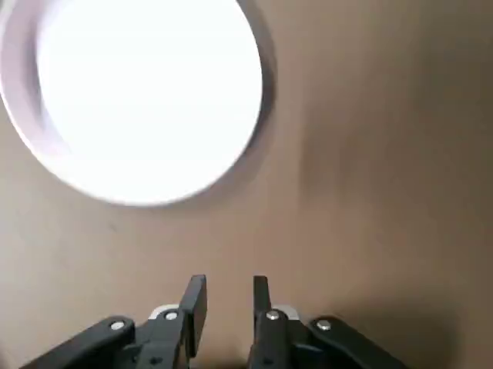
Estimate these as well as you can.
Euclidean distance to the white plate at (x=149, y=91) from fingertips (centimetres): 17.1
